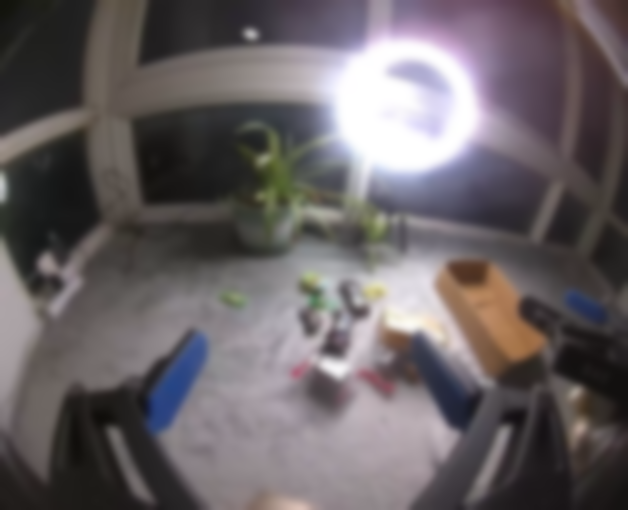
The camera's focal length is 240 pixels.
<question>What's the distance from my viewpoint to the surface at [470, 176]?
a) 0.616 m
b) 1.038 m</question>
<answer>a</answer>
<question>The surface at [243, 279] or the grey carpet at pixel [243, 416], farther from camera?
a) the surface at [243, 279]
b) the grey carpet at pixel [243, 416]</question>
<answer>a</answer>
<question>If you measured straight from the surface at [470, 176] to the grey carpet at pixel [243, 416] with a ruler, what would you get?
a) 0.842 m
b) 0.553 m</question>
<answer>a</answer>
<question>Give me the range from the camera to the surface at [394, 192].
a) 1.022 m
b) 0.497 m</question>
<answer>b</answer>
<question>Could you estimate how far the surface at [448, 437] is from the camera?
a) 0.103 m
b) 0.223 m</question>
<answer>b</answer>
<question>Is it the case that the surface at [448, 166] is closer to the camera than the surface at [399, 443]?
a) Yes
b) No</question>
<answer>b</answer>
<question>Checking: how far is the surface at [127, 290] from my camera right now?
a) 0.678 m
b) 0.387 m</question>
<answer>b</answer>
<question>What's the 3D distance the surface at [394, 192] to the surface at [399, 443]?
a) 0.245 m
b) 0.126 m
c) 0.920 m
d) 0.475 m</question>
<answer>d</answer>
